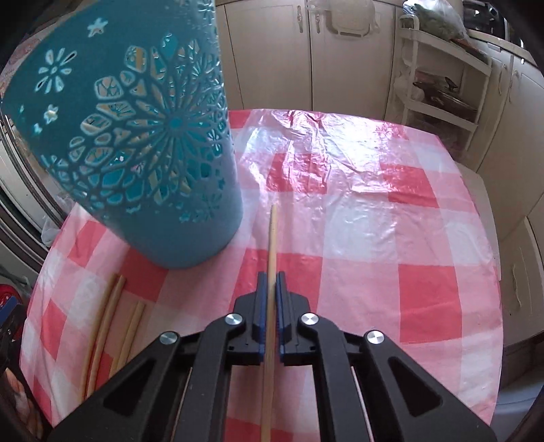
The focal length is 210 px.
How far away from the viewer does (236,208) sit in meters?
0.147

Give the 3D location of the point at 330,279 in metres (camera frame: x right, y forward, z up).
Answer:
(0.037, 0.127, -0.033)

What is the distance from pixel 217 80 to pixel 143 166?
5.2 centimetres

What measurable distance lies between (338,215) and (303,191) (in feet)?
0.121

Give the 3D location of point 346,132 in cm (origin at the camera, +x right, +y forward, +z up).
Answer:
(8.9, 22.3, 11.4)

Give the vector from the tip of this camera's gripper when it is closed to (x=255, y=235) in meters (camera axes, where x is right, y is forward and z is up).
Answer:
(-0.013, 0.024, 0.031)

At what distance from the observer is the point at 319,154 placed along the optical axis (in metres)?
0.200

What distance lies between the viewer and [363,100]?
790mm

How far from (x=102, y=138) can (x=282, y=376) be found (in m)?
0.139

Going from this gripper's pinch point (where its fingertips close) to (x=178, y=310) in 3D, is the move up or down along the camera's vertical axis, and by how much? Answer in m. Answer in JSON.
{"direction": "down", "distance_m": 0.020}

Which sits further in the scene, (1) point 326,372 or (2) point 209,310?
(2) point 209,310

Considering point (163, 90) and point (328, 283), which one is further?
point (328, 283)

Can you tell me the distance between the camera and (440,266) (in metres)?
0.117

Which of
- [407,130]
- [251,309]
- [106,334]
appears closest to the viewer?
[251,309]

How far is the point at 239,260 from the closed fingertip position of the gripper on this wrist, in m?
0.030

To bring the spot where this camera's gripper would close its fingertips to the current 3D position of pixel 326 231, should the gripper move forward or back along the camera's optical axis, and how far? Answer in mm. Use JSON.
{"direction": "forward", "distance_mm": 20}

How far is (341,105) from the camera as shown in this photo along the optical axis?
0.856 metres

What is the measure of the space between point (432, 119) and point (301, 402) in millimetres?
1015

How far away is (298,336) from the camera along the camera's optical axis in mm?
73

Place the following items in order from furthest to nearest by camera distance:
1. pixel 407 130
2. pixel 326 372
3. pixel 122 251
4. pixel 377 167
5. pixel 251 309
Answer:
pixel 407 130 → pixel 377 167 → pixel 122 251 → pixel 251 309 → pixel 326 372

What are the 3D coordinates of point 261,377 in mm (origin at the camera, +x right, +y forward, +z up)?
(-6, 96, -84)

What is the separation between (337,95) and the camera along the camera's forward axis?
2.676 ft

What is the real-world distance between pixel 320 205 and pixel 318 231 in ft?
0.082

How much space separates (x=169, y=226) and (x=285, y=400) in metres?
0.115

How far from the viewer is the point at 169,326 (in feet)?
0.383

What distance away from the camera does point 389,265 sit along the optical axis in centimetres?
12.6
